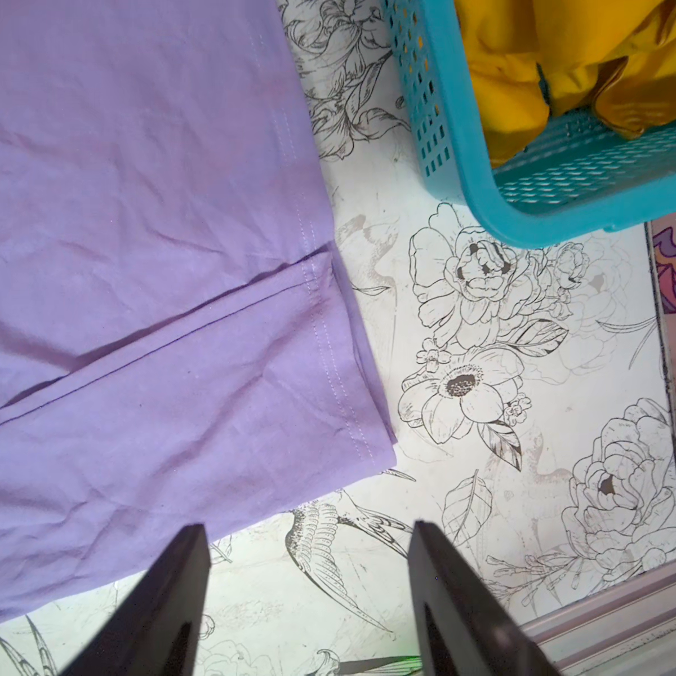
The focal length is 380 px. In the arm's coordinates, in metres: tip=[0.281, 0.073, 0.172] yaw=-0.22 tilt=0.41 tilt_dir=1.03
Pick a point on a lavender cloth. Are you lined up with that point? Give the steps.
Lavender cloth: pixel (56, 219)
Where the gripper would land: (279, 393)
Error right in the picture ≈ -0.135 m
Error up in the picture ≈ 0.103 m
Picture right, in the arm's axes = (cos(yaw), sin(yaw)) = (cos(-0.22), sin(-0.22)) = (0.976, -0.218)
Picture up, in the arm's axes = (-sin(yaw), cos(yaw)) = (0.218, 0.976)
Move = error right · picture right + error up · picture up = -0.135 · (0.976, -0.218) + 0.103 · (0.218, 0.976) = (-0.109, 0.130) m
Target = tip + move = (0.281, 0.073) + (-0.109, 0.130) = (0.172, 0.203) m
Length of the move = √((-0.109)² + 0.130²) = 0.170 m
Lined up (within 0.02 m)? 0.170 ≥ 0.02, so no
